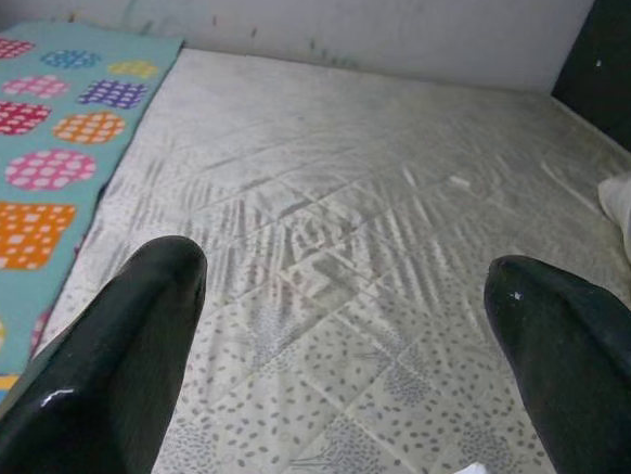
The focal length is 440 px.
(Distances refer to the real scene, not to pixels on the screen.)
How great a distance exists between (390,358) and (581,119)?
3.778 ft

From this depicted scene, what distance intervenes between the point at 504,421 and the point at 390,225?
1.130ft

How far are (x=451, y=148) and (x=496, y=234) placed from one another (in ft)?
1.05

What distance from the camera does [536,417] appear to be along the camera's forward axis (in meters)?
0.08

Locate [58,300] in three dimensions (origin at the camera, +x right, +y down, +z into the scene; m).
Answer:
(-0.293, 0.073, 0.506)

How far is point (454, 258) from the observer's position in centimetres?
68.0

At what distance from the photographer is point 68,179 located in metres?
0.69

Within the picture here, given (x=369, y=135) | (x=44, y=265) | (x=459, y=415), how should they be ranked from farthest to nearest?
1. (x=369, y=135)
2. (x=44, y=265)
3. (x=459, y=415)

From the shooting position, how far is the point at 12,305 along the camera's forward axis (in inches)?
19.23

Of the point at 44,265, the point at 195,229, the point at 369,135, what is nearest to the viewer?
the point at 44,265

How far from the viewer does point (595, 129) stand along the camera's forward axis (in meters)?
1.25

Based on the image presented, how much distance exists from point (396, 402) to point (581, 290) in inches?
16.61

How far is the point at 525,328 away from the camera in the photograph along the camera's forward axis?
3.36 inches

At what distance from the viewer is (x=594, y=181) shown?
39.10 inches

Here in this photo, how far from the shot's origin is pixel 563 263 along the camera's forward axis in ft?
2.36

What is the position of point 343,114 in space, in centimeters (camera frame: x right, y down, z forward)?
(6.6, -29.2, 106.1)

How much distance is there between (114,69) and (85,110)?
0.22 meters

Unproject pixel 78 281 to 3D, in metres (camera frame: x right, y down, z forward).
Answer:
(-0.284, 0.053, 0.533)

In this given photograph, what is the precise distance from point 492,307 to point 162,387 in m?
0.07

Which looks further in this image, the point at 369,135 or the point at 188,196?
the point at 369,135

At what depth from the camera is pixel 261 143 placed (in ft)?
2.89

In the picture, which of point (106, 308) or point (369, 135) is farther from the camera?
point (369, 135)

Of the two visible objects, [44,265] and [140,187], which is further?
[140,187]
